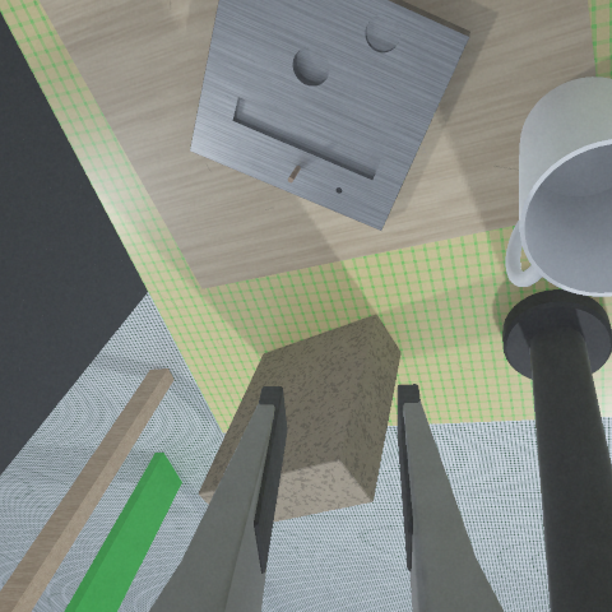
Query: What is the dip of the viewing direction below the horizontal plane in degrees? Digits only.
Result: 51
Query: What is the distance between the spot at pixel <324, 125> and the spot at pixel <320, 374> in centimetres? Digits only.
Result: 20.4
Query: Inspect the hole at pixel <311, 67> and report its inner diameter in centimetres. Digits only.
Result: 2.6
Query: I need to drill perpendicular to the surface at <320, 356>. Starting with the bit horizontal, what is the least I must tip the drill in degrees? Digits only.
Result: 0
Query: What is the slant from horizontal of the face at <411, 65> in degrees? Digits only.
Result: 0
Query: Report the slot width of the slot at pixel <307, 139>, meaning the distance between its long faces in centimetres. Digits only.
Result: 1.9
